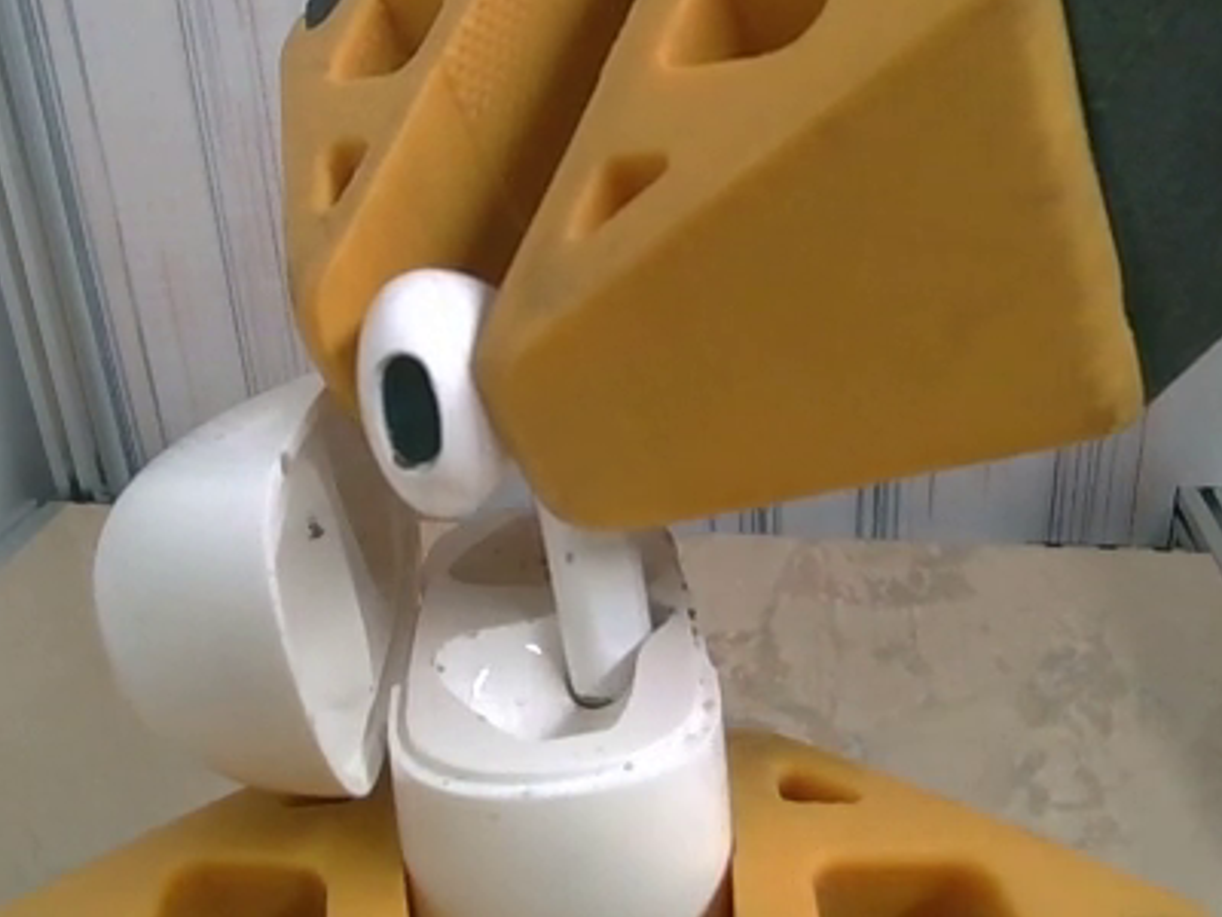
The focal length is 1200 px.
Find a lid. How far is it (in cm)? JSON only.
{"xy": [258, 557], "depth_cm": 6.5}
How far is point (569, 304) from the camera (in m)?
0.066
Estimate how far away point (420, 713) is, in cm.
7.0
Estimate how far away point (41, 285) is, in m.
0.796
